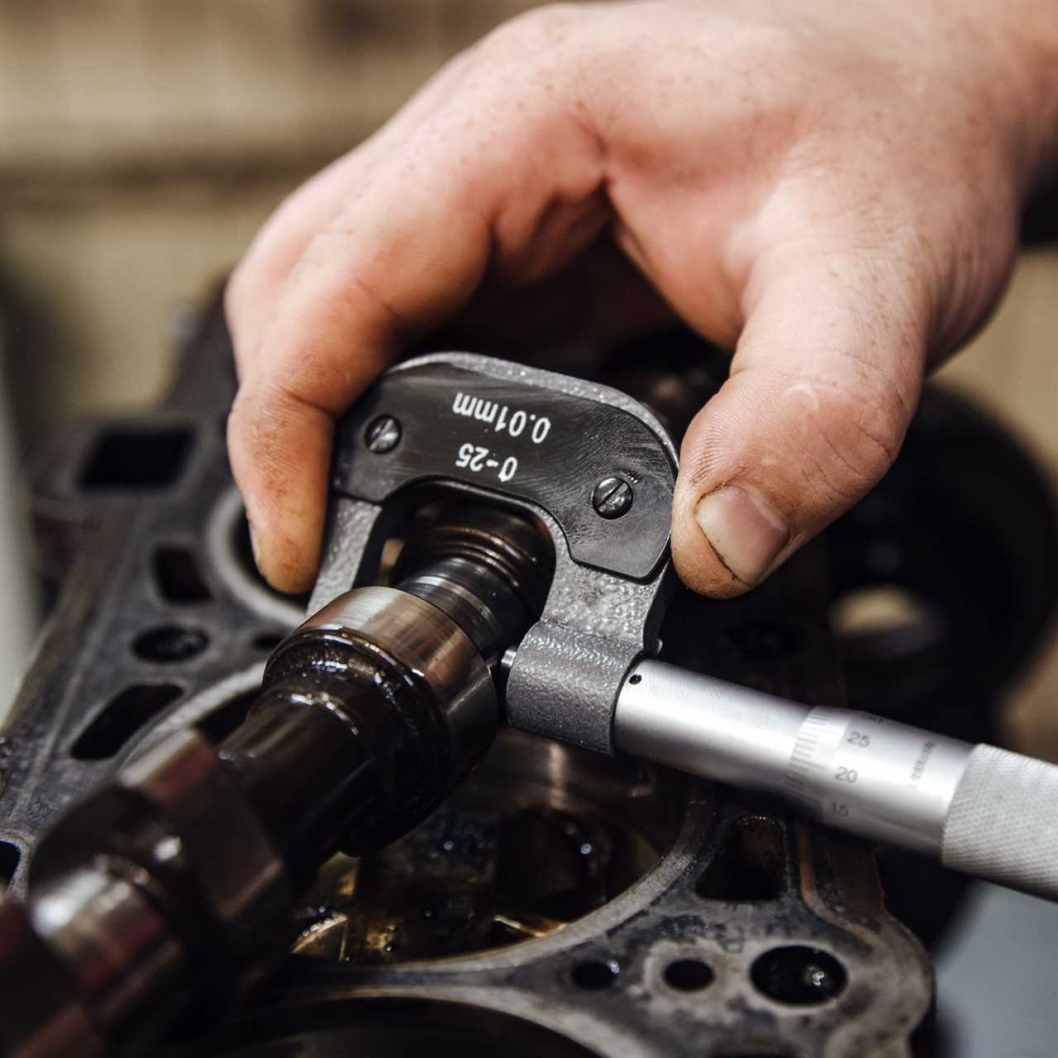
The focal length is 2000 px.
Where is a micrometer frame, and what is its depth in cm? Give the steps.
Location: (582, 584)
Edge pixels: (392, 371), (639, 657)
Apparent span = √((639 − 392)² + (657 − 371)²) = 378 px
Actual span ≈ 5.6 cm
Distance from the camera = focal length × actual span / apparent span = 2000 × 5.6 / 378 = 29.6 cm
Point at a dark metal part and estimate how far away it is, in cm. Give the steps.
Location: (521, 453)
Edge pixels: (355, 405), (669, 494)
Apparent span = √((669 − 355)² + (494 − 405)²) = 326 px
Actual span ≈ 4.9 cm
Distance from the camera = focal length × actual span / apparent span = 2000 × 4.9 / 326 = 30.1 cm
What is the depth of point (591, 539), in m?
0.294
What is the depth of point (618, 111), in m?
0.347
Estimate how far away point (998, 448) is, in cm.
43.3
